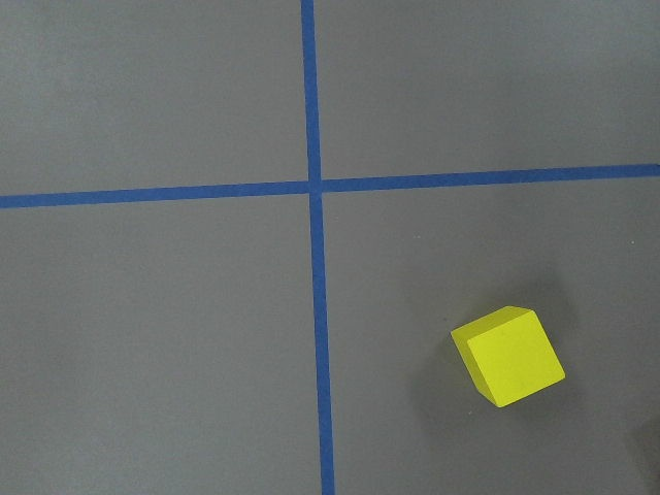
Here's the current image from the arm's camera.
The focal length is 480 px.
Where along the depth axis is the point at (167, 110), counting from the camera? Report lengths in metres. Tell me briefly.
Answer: The depth is 0.38 m.
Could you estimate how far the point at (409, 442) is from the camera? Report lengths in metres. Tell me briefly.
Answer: I'd estimate 0.36 m.
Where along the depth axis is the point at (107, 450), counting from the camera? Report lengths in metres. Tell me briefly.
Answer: Maybe 0.37 m.
